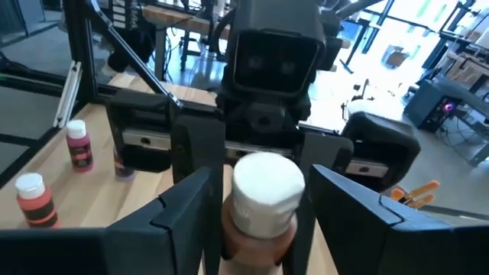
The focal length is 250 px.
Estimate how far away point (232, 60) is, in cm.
14.2
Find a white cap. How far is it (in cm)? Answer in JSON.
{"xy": [269, 184], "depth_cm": 9.0}
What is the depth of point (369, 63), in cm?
453.2
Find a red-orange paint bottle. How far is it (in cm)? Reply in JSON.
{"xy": [34, 195], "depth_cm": 31.4}
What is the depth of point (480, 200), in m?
2.171
